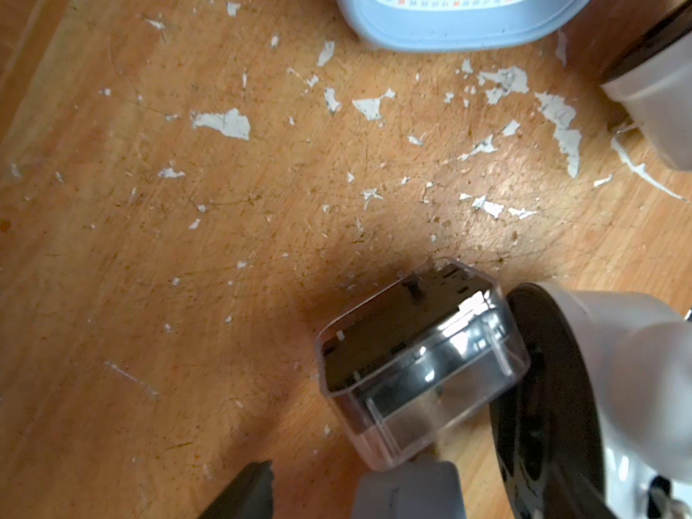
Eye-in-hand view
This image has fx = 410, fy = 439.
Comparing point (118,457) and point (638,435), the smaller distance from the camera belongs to point (638,435).
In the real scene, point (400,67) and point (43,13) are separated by 11 cm, point to point.
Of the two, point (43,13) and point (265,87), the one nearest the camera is point (43,13).
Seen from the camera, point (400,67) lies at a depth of 16 cm.
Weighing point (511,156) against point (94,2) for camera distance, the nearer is point (94,2).
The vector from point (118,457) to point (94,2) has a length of 15 cm.
